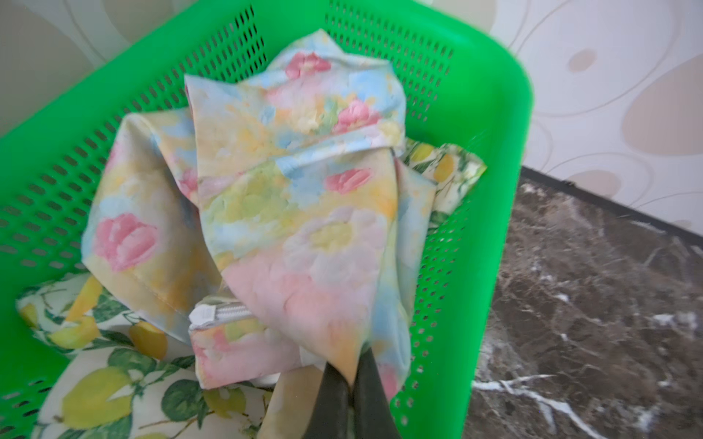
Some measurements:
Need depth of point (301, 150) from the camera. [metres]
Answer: 0.18
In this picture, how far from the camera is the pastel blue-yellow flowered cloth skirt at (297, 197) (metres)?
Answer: 0.16
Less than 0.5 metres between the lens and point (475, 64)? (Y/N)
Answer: Y
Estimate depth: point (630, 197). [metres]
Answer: 0.29
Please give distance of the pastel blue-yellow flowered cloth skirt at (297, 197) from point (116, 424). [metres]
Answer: 0.13
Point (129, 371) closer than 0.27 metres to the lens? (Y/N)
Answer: Y
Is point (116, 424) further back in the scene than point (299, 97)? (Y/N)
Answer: N
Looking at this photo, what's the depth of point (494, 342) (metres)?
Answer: 0.21
